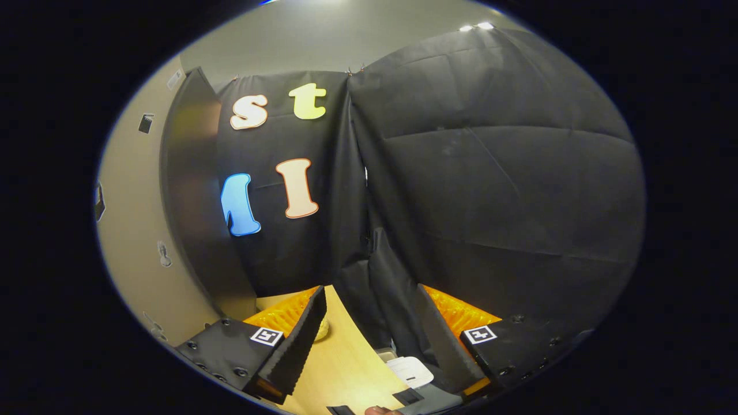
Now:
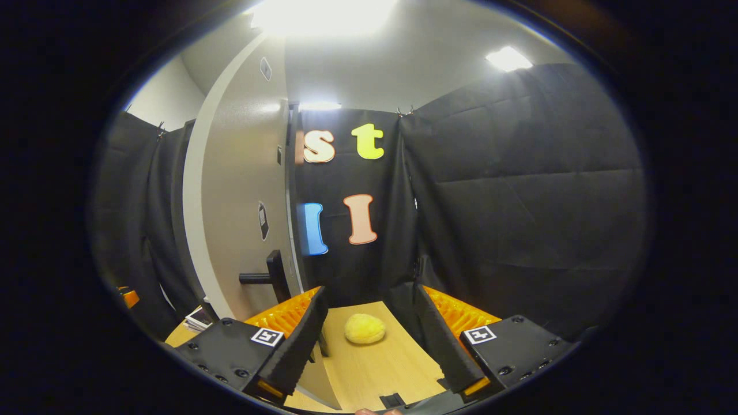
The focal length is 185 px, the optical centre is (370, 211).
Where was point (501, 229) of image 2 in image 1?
[469, 194]
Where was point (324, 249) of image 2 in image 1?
[256, 227]
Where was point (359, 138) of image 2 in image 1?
[297, 98]
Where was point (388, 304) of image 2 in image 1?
[339, 288]
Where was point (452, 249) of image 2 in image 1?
[407, 221]
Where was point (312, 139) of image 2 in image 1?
[242, 105]
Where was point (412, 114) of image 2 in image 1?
[362, 71]
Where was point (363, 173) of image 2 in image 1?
[300, 136]
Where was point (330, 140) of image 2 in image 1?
[263, 104]
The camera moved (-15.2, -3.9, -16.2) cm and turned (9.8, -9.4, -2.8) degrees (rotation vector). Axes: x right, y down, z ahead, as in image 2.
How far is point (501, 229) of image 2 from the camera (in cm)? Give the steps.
Same point in image 1: (469, 194)
Lens distortion: too large to triangulate
Depth by eye ≈ 60.2 cm
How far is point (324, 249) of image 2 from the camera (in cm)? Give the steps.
Same point in image 1: (256, 227)
Lens distortion: too large to triangulate
Depth by eye ≈ 93.0 cm
